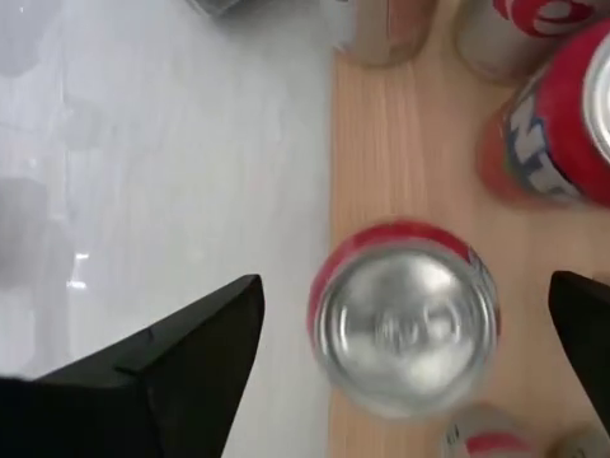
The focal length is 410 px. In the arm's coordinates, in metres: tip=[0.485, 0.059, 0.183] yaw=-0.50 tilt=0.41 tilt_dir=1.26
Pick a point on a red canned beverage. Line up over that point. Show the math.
Red canned beverage: at (403, 307)
Spot straight below the gripper: (404, 293)
Error right in the picture: about -0.001 m
Error up in the picture: about -0.004 m
Picture right, in the arm's axes = (cos(yaw), sin(yaw)) = (cos(-0.50), sin(-0.50)) = (0.878, -0.479)
Picture up, in the arm's axes = (-sin(yaw), cos(yaw)) = (0.479, 0.878)
Move = error right * picture right + error up * picture up = -0.001 * (0.878, -0.479) + (-0.004) * (0.479, 0.878) = (-0.003, -0.003) m
New position = tip + move = (0.485, 0.059) + (-0.003, -0.003) = (0.482, 0.056) m
Length of the move = sqrt((-0.003)^2 + (-0.003)^2) = 0.004 m
Lined up to begin with (within 0.02 m)? 0.004 < 0.02, so yes
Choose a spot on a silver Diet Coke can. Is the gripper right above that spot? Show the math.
Silver Diet Coke can: at (511, 31)
Spot straight below the gripper: (404, 293)
Error right in the picture: about 0.046 m
Error up in the picture: about 0.106 m
Picture right, in the arm's axes = (cos(yaw), sin(yaw)) = (cos(-0.50), sin(-0.50)) = (0.878, -0.479)
Picture up, in the arm's axes = (-sin(yaw), cos(yaw)) = (0.479, 0.878)
Move = error right * picture right + error up * picture up = 0.046 * (0.878, -0.479) + 0.106 * (0.479, 0.878) = (0.091, 0.071) m
New position = tip + move = (0.485, 0.059) + (0.091, 0.071) = (0.576, 0.130) m
Length of the move = sqrt(0.091^2 + 0.071^2) = 0.115 m
Lined up (within 0.02 m)? 0.115 >= 0.02, so no
